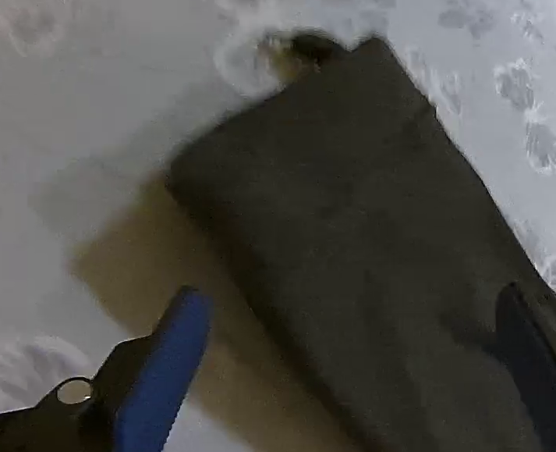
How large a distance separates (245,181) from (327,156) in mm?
49

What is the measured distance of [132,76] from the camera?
0.209 m

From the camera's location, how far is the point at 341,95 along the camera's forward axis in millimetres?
244

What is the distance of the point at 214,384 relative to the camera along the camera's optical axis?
18.6 cm

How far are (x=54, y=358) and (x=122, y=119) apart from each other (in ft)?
0.339

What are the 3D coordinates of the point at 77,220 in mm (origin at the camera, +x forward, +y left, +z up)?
(179, 79, 0)

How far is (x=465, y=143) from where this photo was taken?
1.078 feet

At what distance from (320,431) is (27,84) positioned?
0.639 ft

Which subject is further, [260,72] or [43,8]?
[260,72]

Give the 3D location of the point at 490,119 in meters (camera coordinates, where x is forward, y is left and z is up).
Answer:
(0.362, -0.173, 0.085)

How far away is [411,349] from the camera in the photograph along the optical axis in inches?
8.77

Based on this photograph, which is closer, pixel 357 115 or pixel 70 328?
pixel 70 328

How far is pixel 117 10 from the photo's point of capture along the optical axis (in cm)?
21.4

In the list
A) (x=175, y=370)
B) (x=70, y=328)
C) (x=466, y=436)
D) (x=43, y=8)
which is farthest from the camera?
(x=466, y=436)

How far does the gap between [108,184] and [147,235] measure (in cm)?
2.6

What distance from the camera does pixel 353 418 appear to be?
0.651 ft

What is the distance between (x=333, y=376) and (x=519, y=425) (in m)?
0.141

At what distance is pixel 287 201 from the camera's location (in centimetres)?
20.8

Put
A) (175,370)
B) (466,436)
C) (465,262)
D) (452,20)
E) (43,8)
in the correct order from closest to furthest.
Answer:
(175,370) → (43,8) → (466,436) → (465,262) → (452,20)

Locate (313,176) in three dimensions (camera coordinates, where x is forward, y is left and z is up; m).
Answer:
(0.221, -0.016, 0.023)

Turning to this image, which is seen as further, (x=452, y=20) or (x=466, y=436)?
(x=452, y=20)

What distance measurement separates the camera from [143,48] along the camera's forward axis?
216 millimetres

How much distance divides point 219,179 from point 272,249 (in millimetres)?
35
